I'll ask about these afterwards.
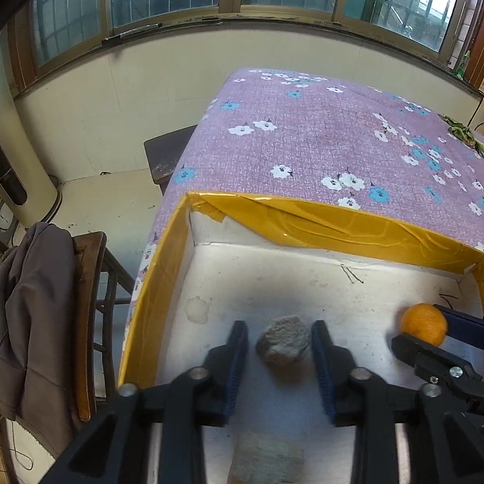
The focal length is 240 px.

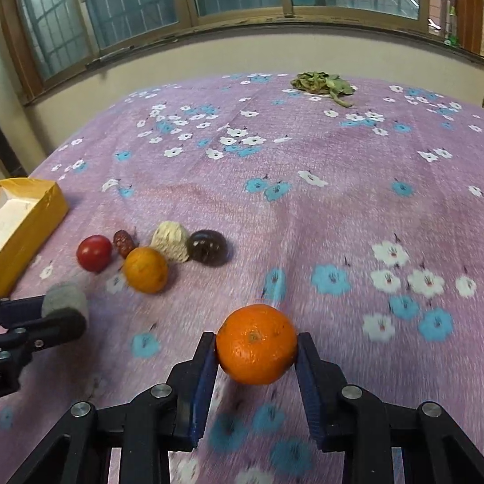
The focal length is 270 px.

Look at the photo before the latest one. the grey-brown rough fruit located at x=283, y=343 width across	27mm
